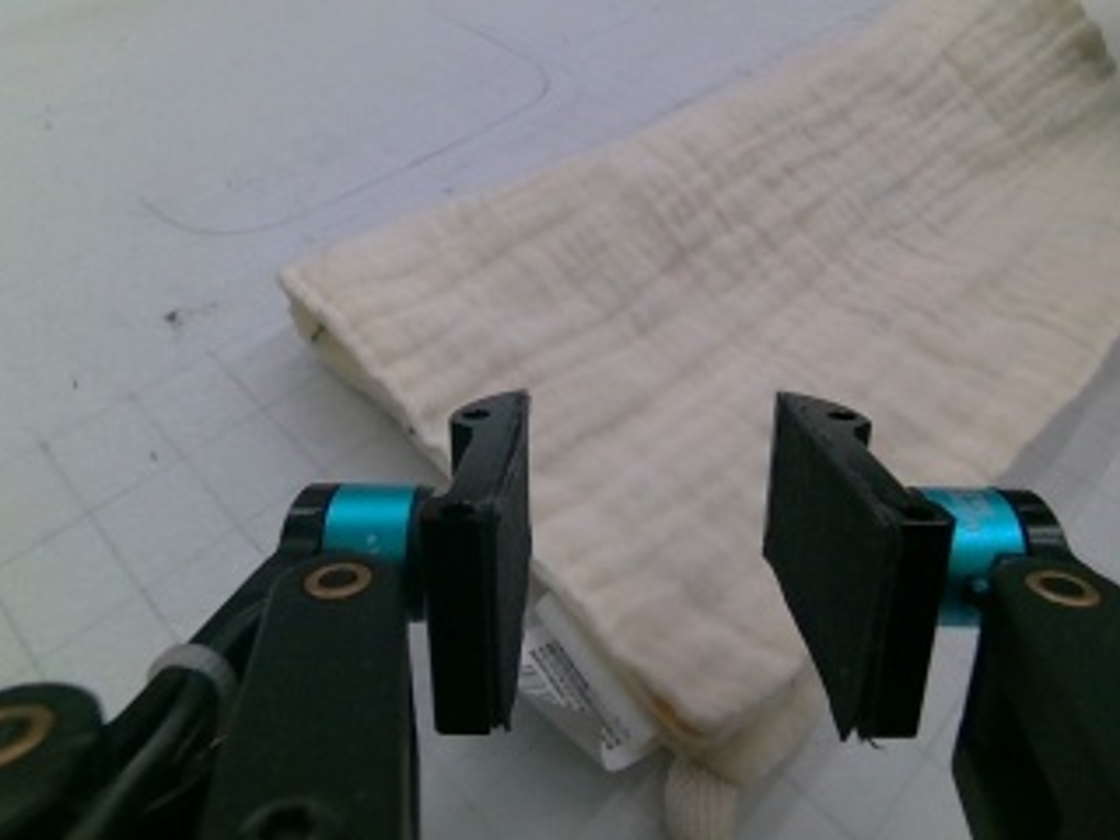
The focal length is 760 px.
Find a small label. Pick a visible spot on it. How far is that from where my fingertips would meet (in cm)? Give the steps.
Where the fingertips would meet: pixel (642, 469), depth ≈ 11.4 cm
Small label: pixel (572, 684), depth ≈ 13.3 cm
Forward = object depth − fingertip depth = 13.3 − 11.4 = 1.9 cm
Right of the fingertips ≈ -1.1 cm
Down from the fingertips ≈ 3.9 cm
Total distance = √(forward² + right² + down²) = √(1.9² + (-1.1)² + 3.9²) = 4.5 cm
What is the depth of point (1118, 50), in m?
0.316
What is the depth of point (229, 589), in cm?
14.2
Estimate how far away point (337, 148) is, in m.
0.239
